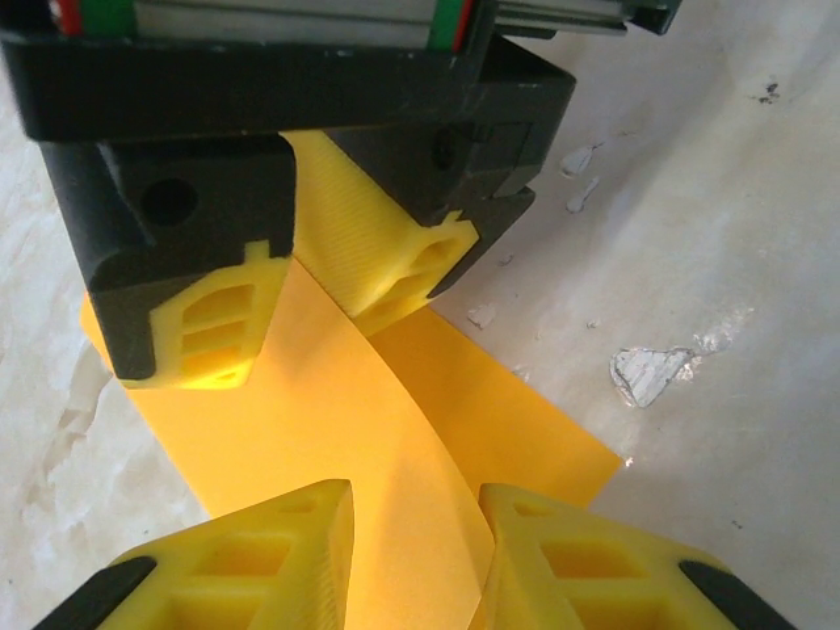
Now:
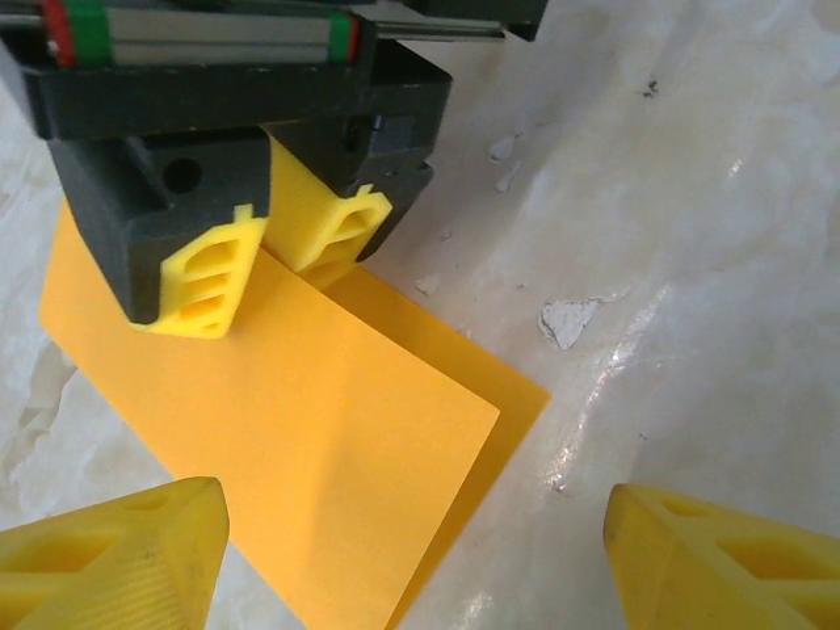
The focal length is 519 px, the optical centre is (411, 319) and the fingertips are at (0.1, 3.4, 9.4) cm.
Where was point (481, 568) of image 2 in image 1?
out of view
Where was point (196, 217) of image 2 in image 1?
[189, 257]
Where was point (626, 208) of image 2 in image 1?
[730, 240]
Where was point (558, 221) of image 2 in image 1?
[642, 251]
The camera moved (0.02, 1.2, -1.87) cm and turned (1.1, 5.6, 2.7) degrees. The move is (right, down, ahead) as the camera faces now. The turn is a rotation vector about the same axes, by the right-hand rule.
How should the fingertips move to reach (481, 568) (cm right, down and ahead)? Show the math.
Match in image 1: out of view, so can't triangulate
Estimated depth ≈ 13.9 cm
Right of the camera = (x - centre x) * depth / focal length = (481 - 411) * 13.9 / 519 = 1.9 cm
Down from the camera = (y - centre y) * depth / focal length = (568 - 319) * 13.9 / 519 = 6.7 cm
Offset = (right, down, depth) - fingertips = (1.9, 6.7, 13.9) - (0.1, 3.4, 9.4) = (1.8, 3.3, 4.5) cm
Would closing now pinch that exact spot? no
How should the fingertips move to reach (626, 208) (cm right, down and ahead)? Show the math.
Match in image 1: (730, 240)
Lens distortion: small
With the camera's turn undone = (730, 240) rotated by (-1.1, -5.6, -2.7) degrees = (660, 241)
Shift in x = 660 - 626 = 34 px
Pixels from centre = 660 - 411 = 249 px
Depth = (focal length * move right - pixels from centre * move ahead) / shift = (519 * 0.02 - 249 * (-1.87)) / 34 = (10.38 - (-465.63)) / 34 = 476.01 / 34 = 14.0 cm
Right of the camera = (x - centre x) * depth / focal length = (626 - 411) * 14.0 / 519 = 5.8 cm
Down from the camera = (y - centre y) * depth / focal length = (208 - 319) * 14.0 / 519 = -3.0 cm
Offset = (right, down, depth) - fingertips = (5.8, -3.0, 14.0) - (0.1, 3.4, 9.4) = (5.7, -6.4, 4.6) cm
Would closing now pinch that exact spot? no
